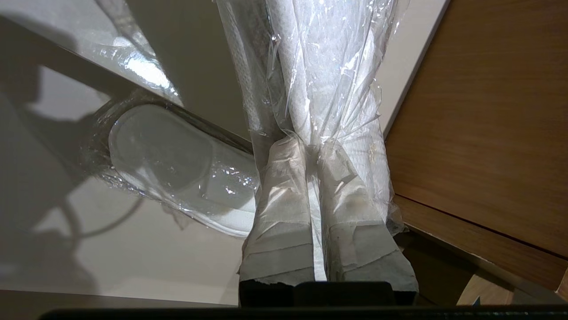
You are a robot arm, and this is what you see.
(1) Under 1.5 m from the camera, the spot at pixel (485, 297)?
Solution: Yes.
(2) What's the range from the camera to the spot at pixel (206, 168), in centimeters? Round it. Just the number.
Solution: 33
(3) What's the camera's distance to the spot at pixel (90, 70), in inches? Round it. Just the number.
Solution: 11
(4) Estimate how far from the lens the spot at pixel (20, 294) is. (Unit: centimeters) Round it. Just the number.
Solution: 29
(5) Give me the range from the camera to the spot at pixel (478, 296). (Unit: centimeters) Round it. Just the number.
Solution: 65
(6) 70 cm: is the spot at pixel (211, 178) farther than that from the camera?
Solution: No.
